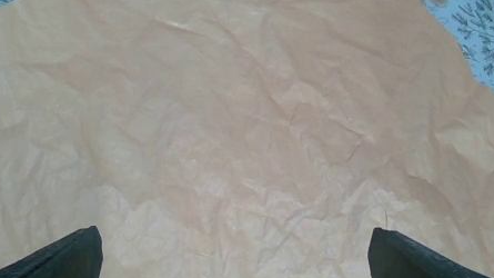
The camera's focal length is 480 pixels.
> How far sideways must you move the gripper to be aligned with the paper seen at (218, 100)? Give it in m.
Roughly 0.018 m left.
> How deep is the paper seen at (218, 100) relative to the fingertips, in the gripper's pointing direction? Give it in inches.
That'd be 8.7 in.
